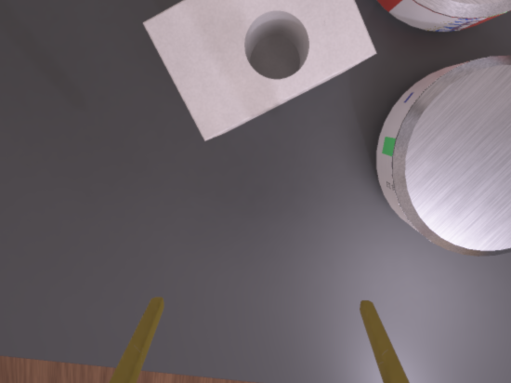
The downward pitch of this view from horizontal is 79 degrees.
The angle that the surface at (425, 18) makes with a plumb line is 0 degrees.
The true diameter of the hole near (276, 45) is 2.1 cm.
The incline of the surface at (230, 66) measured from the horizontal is 0 degrees.
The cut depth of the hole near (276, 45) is 4.0 cm.
